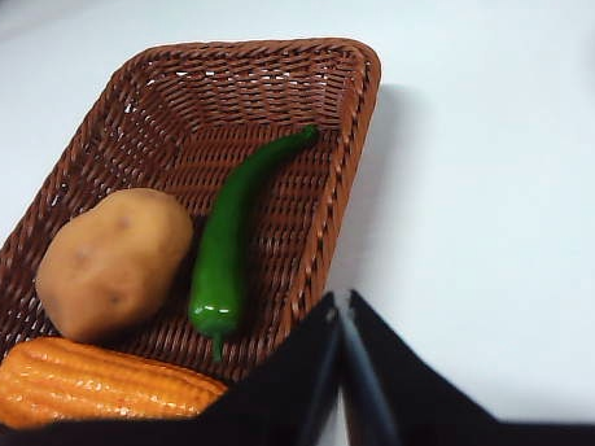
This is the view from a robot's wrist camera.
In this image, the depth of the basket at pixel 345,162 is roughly 0.32 m.
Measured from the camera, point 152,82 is 0.44 m away.
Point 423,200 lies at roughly 0.37 m from the camera.
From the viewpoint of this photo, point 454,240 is 0.35 m away.
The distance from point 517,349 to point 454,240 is 0.08 m.
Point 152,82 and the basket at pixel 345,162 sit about 0.19 m from each other.
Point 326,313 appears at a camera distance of 0.12 m.
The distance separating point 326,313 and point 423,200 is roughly 0.27 m.
